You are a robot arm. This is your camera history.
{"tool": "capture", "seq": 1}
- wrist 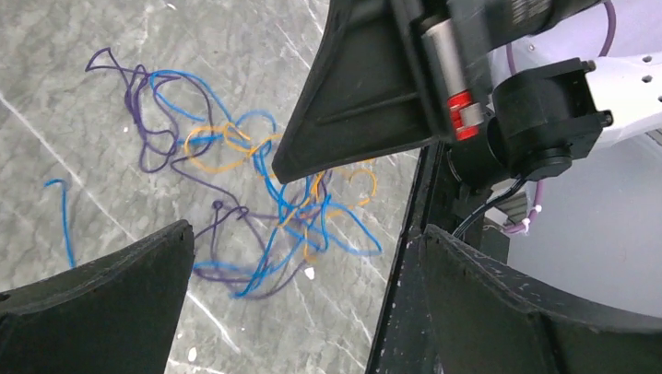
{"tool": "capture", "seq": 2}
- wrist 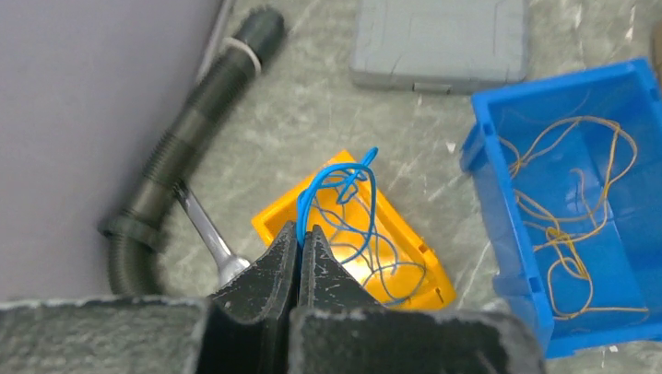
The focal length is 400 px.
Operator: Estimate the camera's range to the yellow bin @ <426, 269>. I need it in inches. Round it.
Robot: That's 16 in.
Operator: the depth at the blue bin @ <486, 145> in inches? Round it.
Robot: 14 in or so.
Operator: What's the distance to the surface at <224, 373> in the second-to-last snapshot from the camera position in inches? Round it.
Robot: It's 11 in away.
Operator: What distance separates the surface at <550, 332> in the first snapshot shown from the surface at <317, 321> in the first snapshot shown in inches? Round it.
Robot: Roughly 11 in in a straight line.
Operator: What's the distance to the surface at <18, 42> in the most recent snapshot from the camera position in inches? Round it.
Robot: It's about 13 in away.
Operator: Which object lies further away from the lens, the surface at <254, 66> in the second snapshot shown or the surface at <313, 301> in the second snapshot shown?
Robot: The surface at <254, 66> in the second snapshot shown, I'd say.
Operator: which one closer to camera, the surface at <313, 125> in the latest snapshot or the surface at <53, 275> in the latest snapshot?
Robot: The surface at <53, 275> in the latest snapshot is closest.
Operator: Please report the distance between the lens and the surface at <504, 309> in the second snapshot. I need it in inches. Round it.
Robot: Depth: 16 in.
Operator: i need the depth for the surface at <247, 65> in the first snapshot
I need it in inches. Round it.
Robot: It's 14 in away.
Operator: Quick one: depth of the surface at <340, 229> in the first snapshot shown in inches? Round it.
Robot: Somewhere near 14 in.
